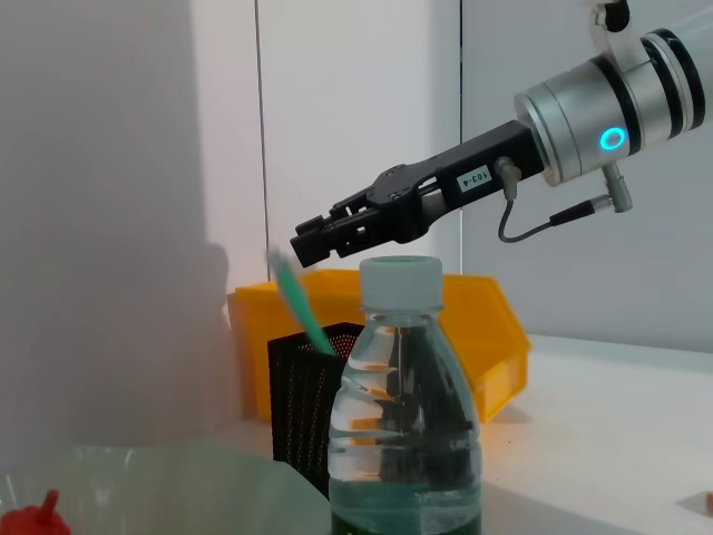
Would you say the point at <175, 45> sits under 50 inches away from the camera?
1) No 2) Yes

2) Yes

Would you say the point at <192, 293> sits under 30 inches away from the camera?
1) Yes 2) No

1) Yes

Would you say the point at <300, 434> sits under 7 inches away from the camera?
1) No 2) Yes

1) No

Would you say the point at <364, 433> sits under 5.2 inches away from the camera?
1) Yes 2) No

2) No

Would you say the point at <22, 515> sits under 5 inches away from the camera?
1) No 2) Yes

1) No

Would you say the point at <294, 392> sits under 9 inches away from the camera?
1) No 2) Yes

1) No

